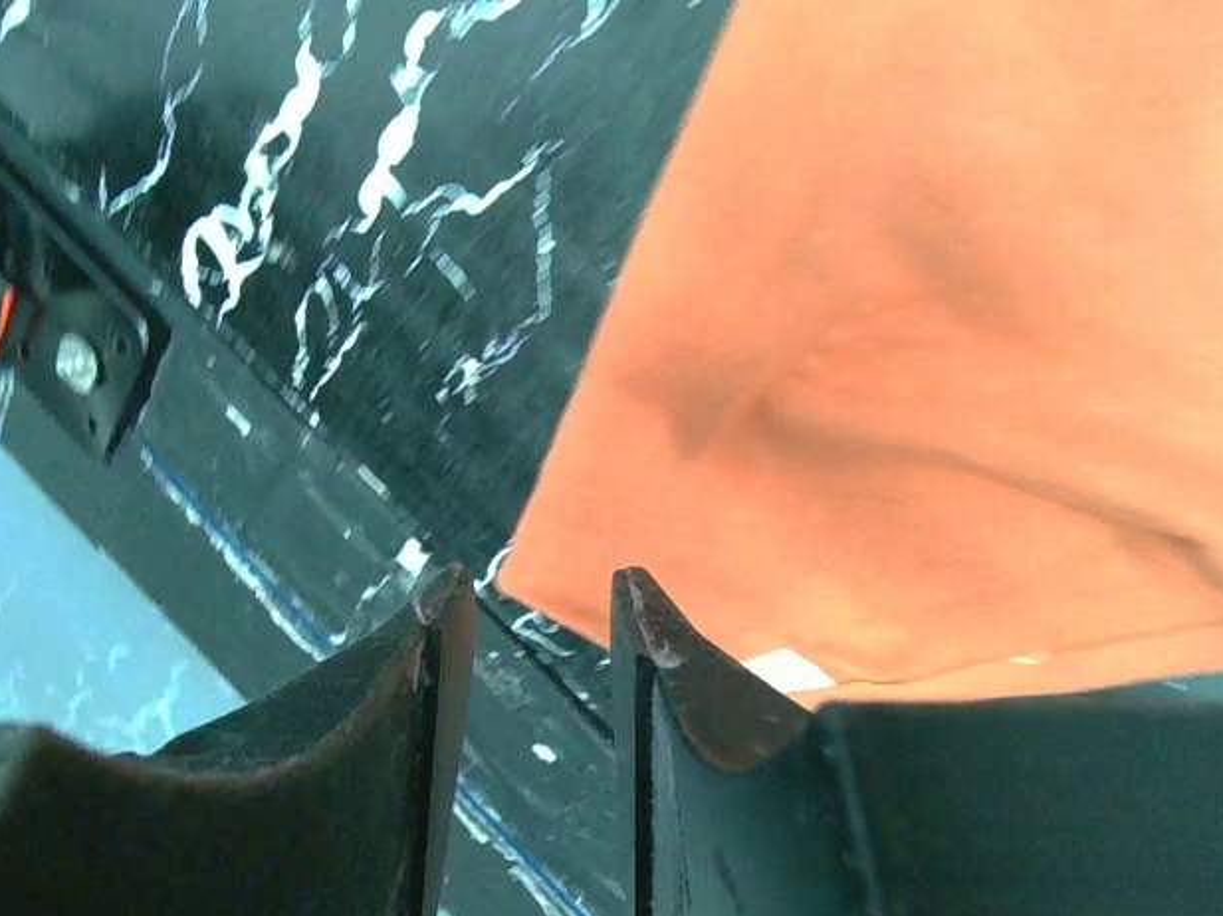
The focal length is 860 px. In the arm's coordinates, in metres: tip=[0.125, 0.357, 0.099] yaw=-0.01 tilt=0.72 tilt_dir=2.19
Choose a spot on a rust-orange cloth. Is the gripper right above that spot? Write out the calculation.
Rust-orange cloth: at (992, 431)
Where the gripper would land: (692, 468)
Gap right in the image: about 0.068 m
Gap up in the image: about 0.017 m
Image right, in the arm's axes = (cos(yaw), sin(yaw)) = (cos(-0.01), sin(-0.01)) = (1.000, -0.010)
Image up, in the arm's axes = (-sin(yaw), cos(yaw)) = (0.010, 1.000)
Move = gap right * image right + gap up * image up = 0.068 * (1.000, -0.010) + 0.017 * (0.010, 1.000) = (0.068, 0.016) m
Target = tip + move = (0.125, 0.357) + (0.068, 0.016) = (0.193, 0.373) m
Length of the move = sqrt(0.068^2 + 0.016^2) = 0.070 m
Lined up (within 0.02 m)? 0.070 >= 0.02, so no
